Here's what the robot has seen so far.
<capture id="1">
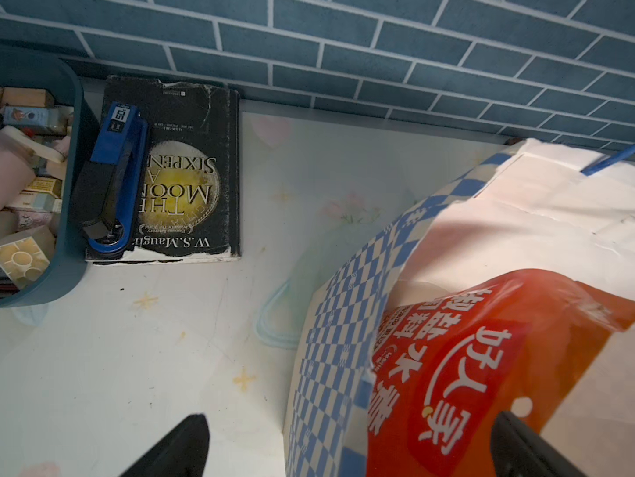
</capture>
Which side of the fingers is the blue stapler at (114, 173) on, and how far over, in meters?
0.226 left
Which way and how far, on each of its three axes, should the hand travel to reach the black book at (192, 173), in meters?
0.186 left, 0.006 up, 0.290 forward
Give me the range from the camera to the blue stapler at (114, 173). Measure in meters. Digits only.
0.285
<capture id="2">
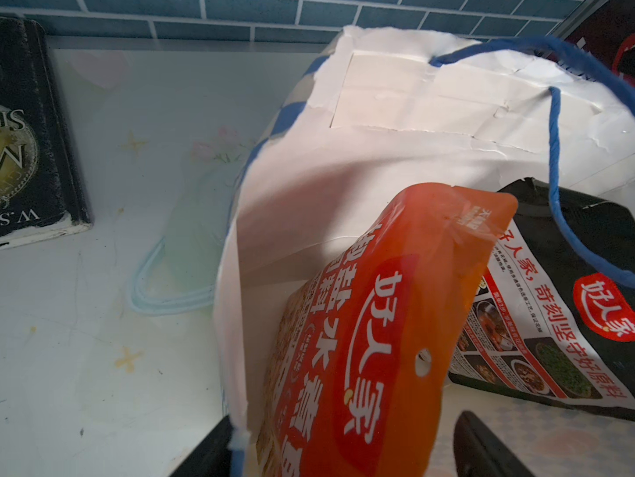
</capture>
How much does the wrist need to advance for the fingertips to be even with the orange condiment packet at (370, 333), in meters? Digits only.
0.020
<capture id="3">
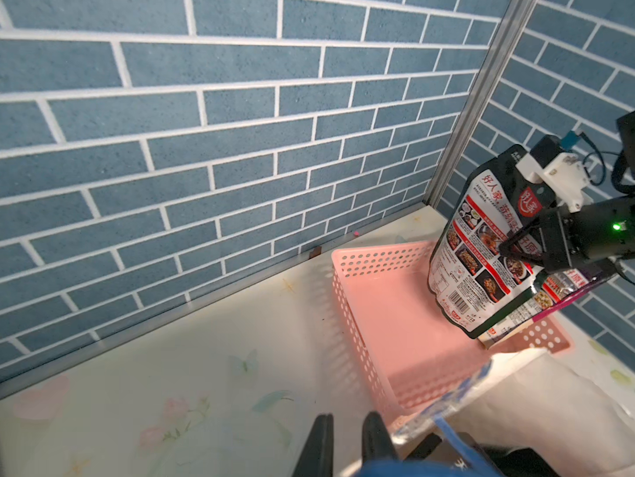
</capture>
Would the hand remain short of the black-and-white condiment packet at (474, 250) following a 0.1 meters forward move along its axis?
Yep
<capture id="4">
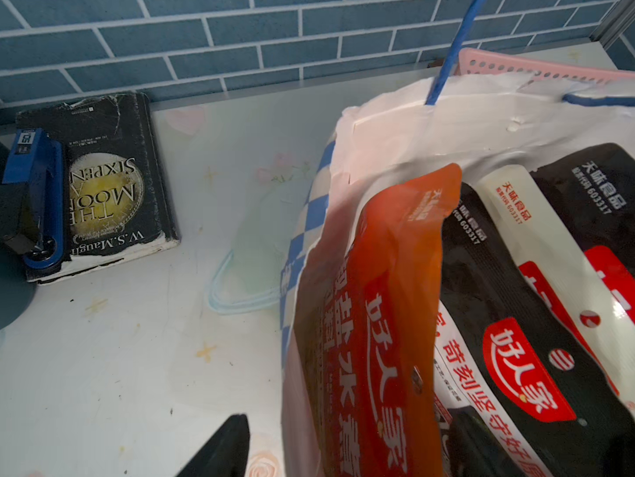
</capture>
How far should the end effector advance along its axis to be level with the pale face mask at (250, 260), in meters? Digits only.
0.259
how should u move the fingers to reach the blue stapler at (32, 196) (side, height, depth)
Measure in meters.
0.322 left, 0.000 up, 0.230 forward
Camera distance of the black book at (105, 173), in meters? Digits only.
0.361
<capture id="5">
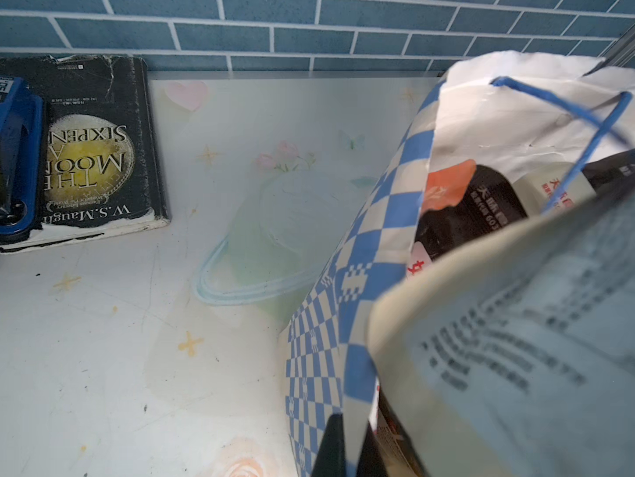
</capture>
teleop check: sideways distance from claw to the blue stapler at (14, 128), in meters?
0.314 left
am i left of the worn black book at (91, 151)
Nope
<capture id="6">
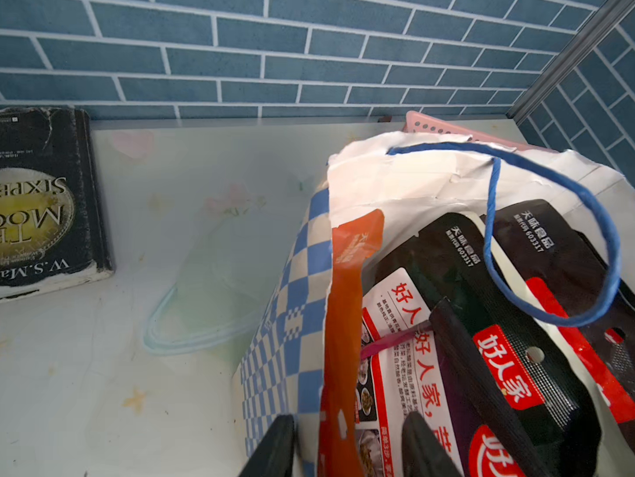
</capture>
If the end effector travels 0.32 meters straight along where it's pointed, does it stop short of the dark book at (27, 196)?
Nope
